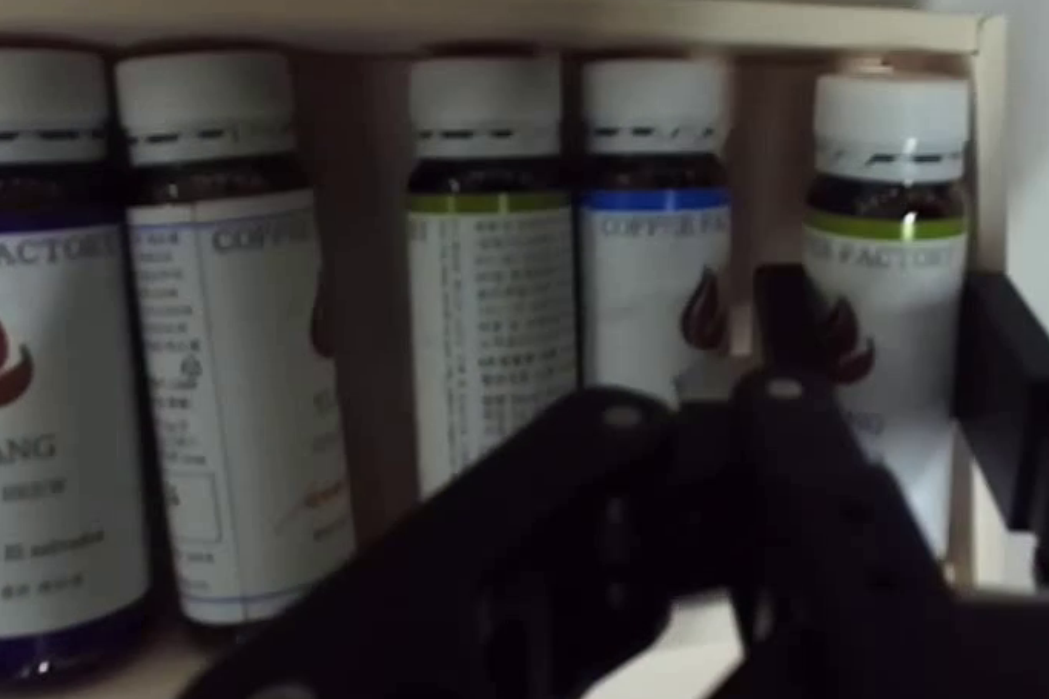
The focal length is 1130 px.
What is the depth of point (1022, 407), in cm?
14.3
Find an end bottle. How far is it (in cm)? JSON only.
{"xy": [902, 260], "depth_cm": 16.3}
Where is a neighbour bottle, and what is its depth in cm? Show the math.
Pixel: (650, 229)
Edges: (579, 229), (730, 229)
Size in the image = 730 - 579 = 151 px
Physical size: about 2.3 cm
Distance from the camera = focal length * physical size / size in the image = 1130 * 2.3 / 151 = 17.2 cm
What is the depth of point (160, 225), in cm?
14.4
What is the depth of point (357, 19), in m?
0.15
